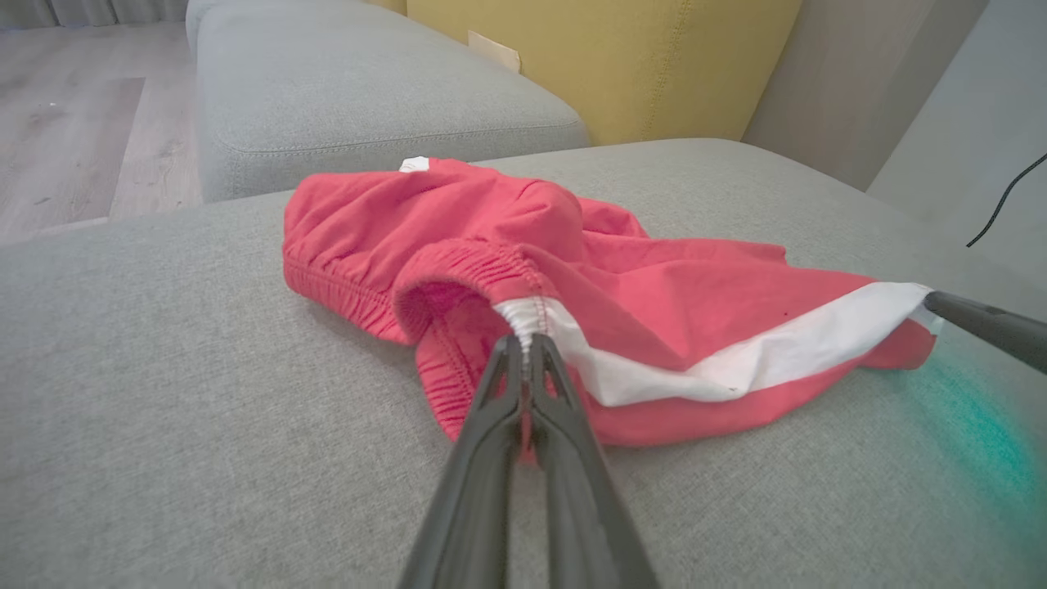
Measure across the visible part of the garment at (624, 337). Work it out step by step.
True span ≈ 26.6 cm
Endpoints: (284, 261), (830, 384)
Span in the image = √((830 - 284)² + (384 - 261)²) = 560 px
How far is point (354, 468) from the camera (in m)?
0.146
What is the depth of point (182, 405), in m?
0.154
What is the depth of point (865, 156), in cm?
72.7
